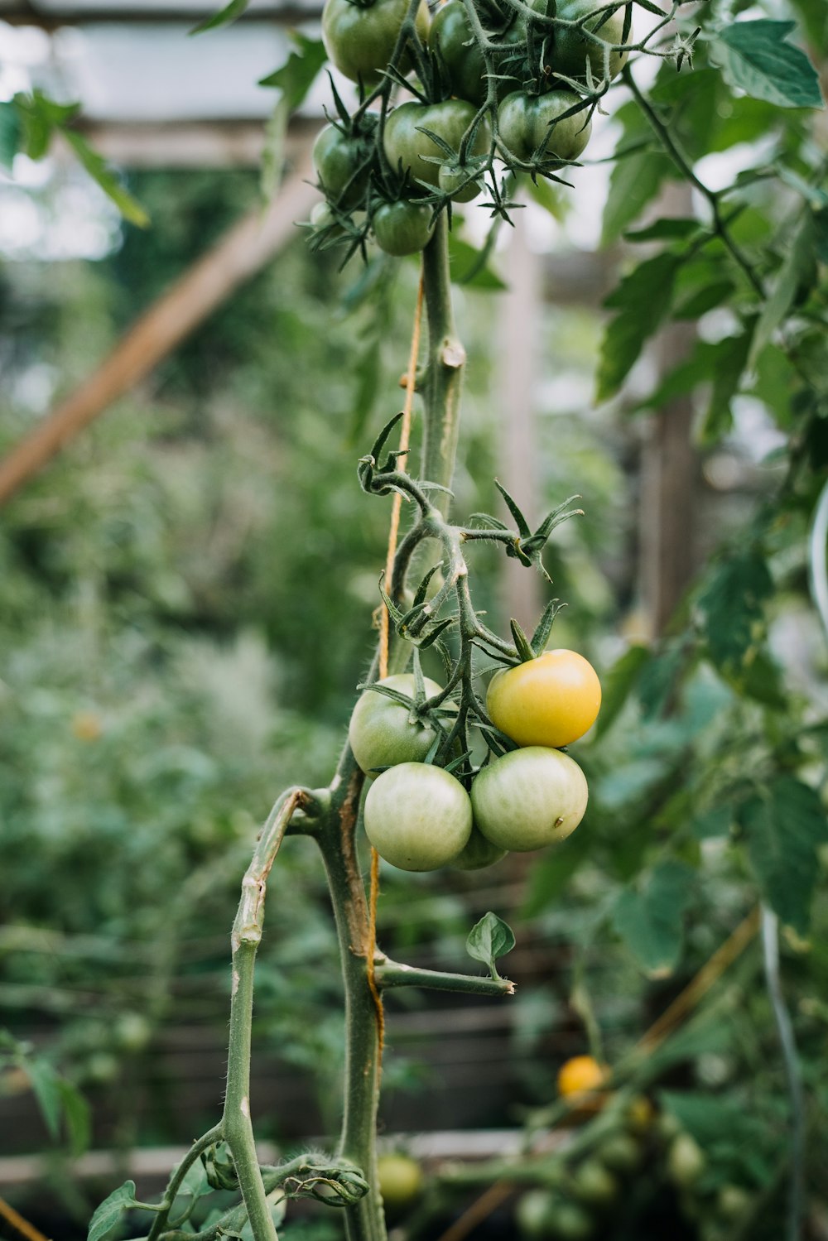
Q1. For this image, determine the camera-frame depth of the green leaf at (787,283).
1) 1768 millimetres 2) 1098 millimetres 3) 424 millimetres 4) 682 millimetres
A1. 4

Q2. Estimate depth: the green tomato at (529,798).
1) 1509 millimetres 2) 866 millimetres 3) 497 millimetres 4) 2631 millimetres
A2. 3

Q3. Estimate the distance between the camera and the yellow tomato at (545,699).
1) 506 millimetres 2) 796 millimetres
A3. 1

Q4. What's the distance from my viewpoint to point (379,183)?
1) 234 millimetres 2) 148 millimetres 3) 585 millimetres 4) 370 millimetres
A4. 3

